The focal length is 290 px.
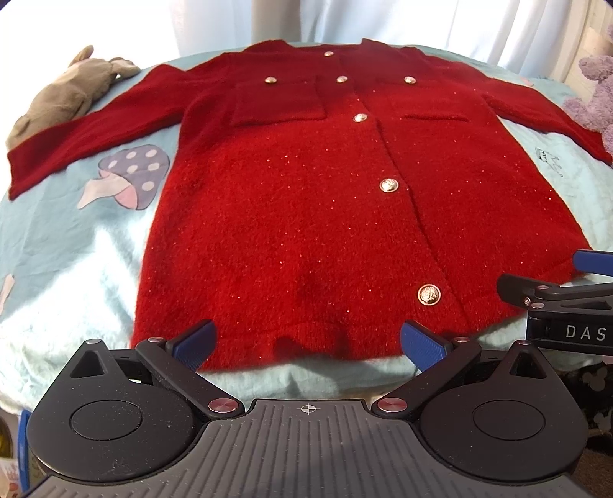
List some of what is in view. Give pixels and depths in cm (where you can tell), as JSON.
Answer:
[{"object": "grey soft toy", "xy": [64, 100]}, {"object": "pale blue bedsheet", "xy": [69, 261], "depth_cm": 23.2}, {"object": "red cardigan", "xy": [306, 214], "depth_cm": 24.2}, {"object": "metal buttons", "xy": [428, 295], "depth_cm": 19.6}]

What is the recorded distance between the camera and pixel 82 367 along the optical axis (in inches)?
2.64

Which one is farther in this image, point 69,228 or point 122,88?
point 122,88

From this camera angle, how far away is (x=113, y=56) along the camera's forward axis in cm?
45.6

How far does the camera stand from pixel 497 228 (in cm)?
23.0

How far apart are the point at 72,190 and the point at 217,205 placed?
24.1 centimetres

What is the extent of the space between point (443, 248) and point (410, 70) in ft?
1.151

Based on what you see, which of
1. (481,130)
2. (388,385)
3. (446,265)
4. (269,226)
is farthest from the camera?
(481,130)

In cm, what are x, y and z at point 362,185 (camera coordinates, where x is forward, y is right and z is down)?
(25.4, 4.8, -6.3)

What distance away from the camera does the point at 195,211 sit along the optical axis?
24.7 centimetres

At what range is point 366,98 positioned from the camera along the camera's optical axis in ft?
1.107

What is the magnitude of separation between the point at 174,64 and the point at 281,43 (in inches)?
8.92

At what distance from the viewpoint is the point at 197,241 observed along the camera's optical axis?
23.0 centimetres

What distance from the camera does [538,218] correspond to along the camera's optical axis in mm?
241

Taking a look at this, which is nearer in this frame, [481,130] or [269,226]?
[269,226]

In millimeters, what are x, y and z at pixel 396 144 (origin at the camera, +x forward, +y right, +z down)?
(288, 93, -120)

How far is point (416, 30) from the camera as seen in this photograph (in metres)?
0.483

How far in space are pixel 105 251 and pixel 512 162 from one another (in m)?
0.466
